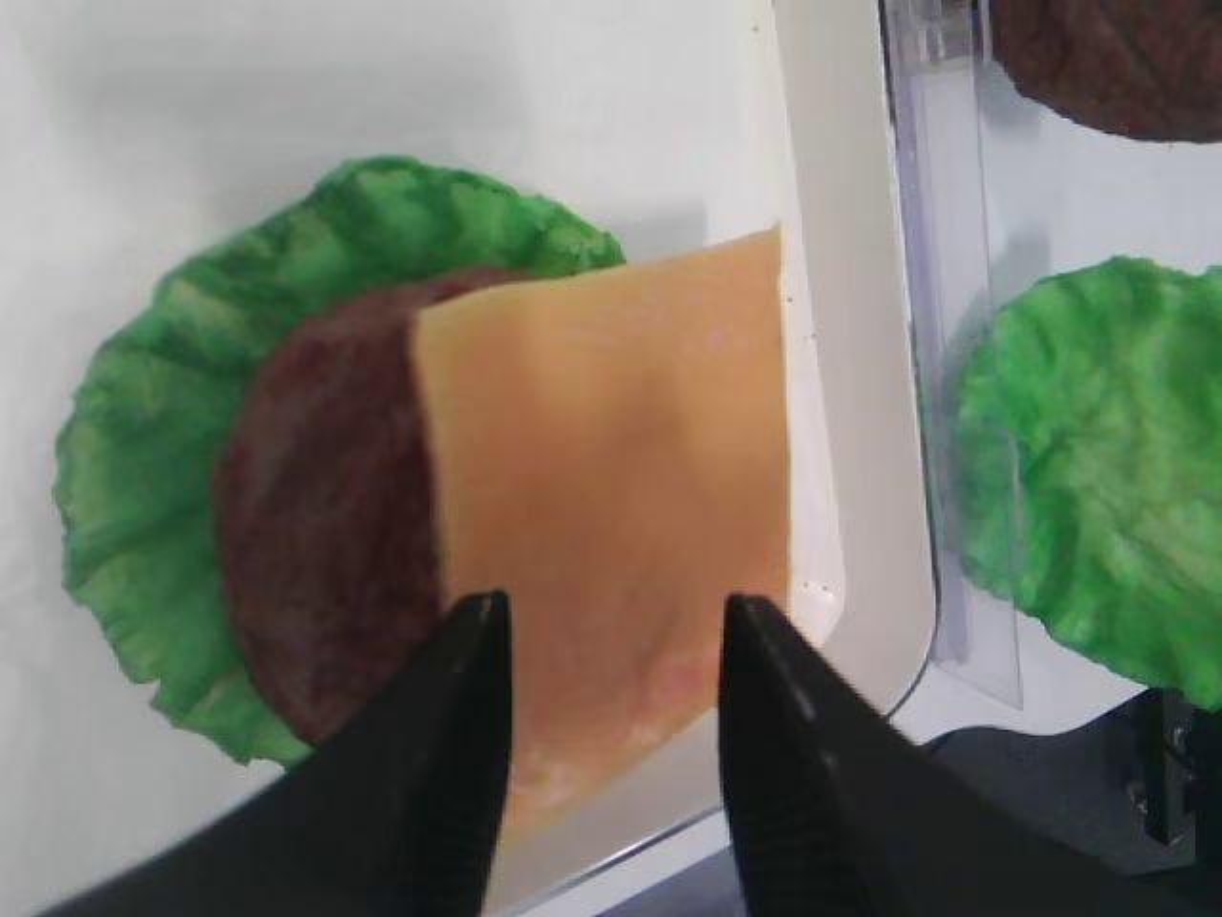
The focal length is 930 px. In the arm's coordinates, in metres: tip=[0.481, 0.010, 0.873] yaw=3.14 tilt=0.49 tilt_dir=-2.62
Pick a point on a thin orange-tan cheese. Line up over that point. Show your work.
Thin orange-tan cheese: at (604, 405)
Where the gripper would land: (543, 574)
Offset right in the image ≈ 0.010 m
Offset up in the image ≈ 0.026 m
Image right, in the arm's axes = (cos(yaw), sin(yaw)) = (cos(3.14), sin(3.14)) = (-1.000, 0.002)
Image up, in the arm's axes = (-sin(yaw), cos(yaw)) = (-0.002, -1.000)
Move = offset right * image right + offset up * image up = 0.010 * (-1.000, 0.002) + 0.026 * (-0.002, -1.000) = (-0.010, -0.026) m
Goal = tip + move = (0.481, 0.010) + (-0.010, -0.026) = (0.471, -0.016) m
Length of the move = sqrt((-0.010)^2 + (-0.026)^2) = 0.028 m
Lined up to begin with (within 0.02 m)? 0.028 >= 0.02, so no
